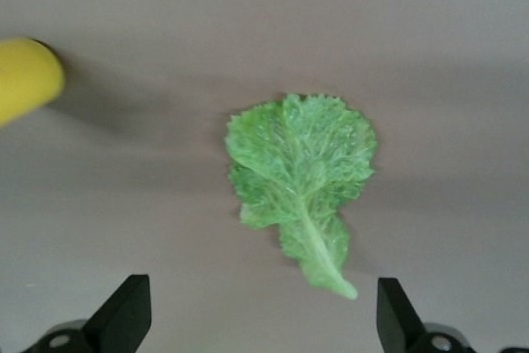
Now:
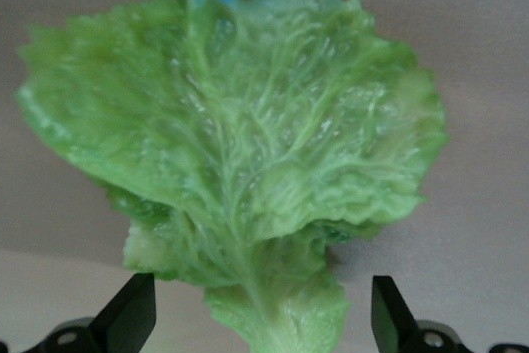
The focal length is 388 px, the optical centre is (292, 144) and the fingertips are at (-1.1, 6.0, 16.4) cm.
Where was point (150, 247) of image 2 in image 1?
[253, 215]
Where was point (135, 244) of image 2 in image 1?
[245, 214]
